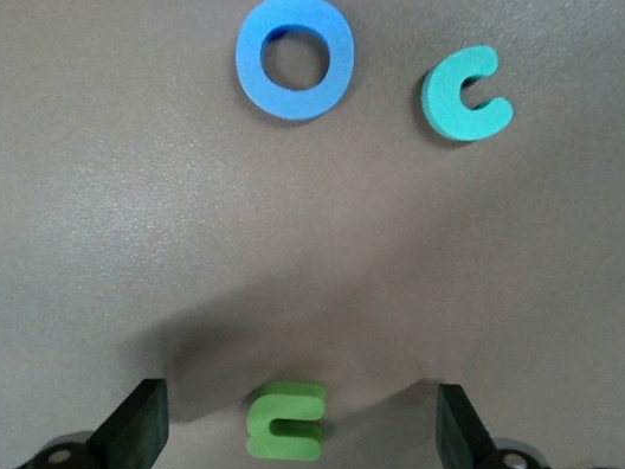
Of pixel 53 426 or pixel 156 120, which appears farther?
pixel 53 426

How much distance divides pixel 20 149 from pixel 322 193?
0.09m

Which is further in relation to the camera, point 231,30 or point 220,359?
point 220,359

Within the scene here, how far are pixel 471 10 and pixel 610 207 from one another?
0.237 feet

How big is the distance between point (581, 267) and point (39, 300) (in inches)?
6.75

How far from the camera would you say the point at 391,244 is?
14.0 centimetres

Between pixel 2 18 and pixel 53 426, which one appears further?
pixel 53 426

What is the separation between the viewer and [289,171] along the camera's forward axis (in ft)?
0.45

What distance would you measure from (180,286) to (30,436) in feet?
0.25

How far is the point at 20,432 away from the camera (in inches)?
6.24

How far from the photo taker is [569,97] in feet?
0.42

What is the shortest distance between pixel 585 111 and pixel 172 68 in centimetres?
12.1

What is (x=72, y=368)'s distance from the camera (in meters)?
0.15

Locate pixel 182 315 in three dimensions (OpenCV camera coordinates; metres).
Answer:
(-0.041, 0.026, 0.148)

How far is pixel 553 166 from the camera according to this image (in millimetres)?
134

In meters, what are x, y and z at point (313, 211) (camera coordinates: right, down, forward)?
(0.000, -0.007, 0.139)

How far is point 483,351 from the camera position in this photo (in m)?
0.15

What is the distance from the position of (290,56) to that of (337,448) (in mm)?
127

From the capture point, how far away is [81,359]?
0.499 feet

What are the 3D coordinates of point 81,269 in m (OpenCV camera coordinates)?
(-0.072, 0.011, 0.146)

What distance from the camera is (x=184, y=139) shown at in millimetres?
137
